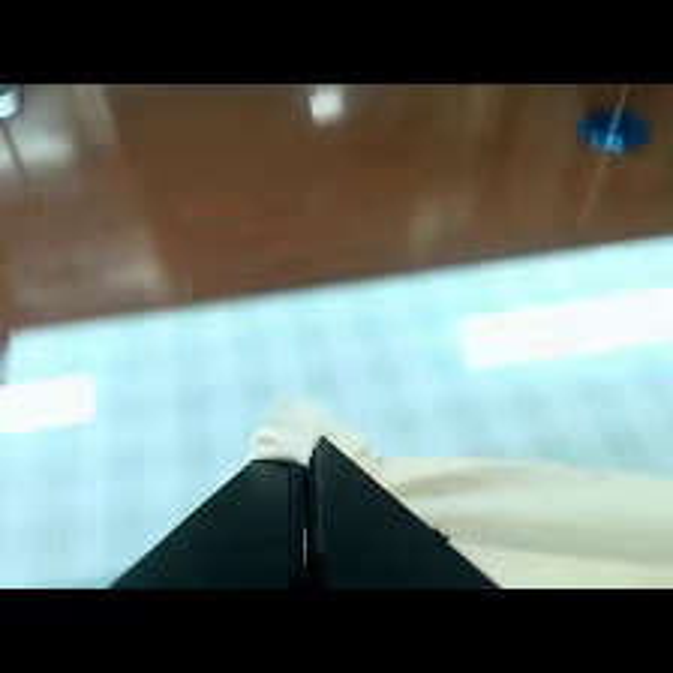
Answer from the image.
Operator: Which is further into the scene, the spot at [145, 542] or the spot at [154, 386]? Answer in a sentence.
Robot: Of the pair the spot at [145, 542] and the spot at [154, 386], the one farther out is the spot at [154, 386].
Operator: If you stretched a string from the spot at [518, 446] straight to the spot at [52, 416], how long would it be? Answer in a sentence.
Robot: The spot at [518, 446] and the spot at [52, 416] are 54.6 cm apart.
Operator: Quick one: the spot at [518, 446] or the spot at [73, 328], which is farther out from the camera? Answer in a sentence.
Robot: Comparing the spot at [73, 328] with the spot at [518, 446], the object at greater depth is the spot at [73, 328].
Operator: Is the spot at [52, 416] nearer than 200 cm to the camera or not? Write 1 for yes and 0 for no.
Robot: 1
